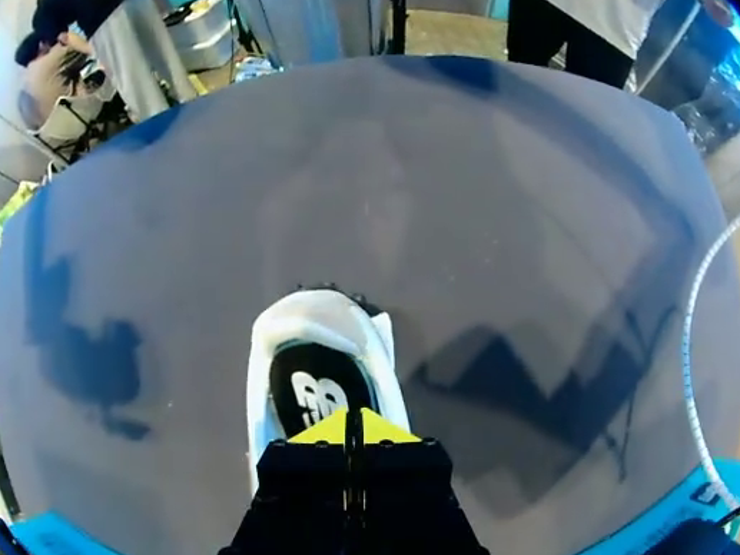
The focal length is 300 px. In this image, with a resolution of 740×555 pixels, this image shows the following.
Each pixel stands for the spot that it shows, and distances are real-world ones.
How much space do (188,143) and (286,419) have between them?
33.9cm

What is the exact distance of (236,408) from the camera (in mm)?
226

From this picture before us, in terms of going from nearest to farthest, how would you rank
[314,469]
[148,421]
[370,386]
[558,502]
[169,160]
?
[314,469], [370,386], [558,502], [148,421], [169,160]

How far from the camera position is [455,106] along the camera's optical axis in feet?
0.98

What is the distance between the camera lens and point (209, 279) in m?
0.26

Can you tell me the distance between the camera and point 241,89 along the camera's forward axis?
32.0 centimetres

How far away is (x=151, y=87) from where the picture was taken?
946 millimetres

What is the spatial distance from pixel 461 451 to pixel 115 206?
0.48m

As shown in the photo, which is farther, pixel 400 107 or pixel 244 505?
pixel 400 107

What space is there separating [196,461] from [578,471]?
373mm

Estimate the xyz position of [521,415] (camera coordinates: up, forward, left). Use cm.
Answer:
(-11.6, 21.8, -13.3)

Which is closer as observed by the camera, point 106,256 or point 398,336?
point 398,336

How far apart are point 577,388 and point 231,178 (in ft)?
1.32

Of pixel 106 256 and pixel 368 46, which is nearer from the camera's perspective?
pixel 106 256

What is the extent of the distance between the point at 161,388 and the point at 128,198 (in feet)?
0.80

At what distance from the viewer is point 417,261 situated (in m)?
0.25

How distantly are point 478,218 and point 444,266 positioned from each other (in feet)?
0.20

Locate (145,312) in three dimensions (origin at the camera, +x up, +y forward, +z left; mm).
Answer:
(-33, 250, 232)

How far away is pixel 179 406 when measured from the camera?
226 millimetres

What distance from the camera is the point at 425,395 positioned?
0.23m

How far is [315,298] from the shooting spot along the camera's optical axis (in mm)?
152

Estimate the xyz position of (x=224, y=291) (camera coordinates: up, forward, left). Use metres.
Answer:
(-0.011, 0.252, 0.132)

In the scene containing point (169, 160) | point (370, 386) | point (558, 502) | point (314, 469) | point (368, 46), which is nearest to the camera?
point (314, 469)
